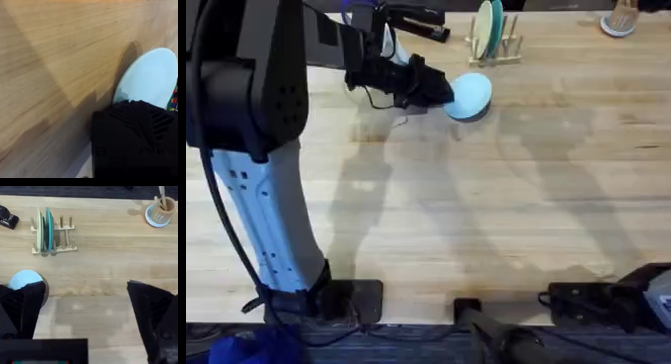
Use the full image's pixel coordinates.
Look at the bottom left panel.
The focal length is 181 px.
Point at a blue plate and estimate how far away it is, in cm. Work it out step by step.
Position in the image: (23, 279)
Endpoints: (8, 283), (38, 273)
Apparent size = √((38 − 8)² + (283 − 273)²) = 32 px
Real size ≈ 8.1 cm
Distance = focal length × real size / apparent size = 181 × 8.1 / 32 = 45.8 cm
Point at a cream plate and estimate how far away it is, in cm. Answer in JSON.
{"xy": [39, 229], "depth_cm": 42.8}
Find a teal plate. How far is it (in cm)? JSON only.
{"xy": [49, 229], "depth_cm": 41.7}
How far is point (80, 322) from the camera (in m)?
0.483
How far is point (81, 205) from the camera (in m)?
0.572
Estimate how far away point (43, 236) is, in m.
0.433
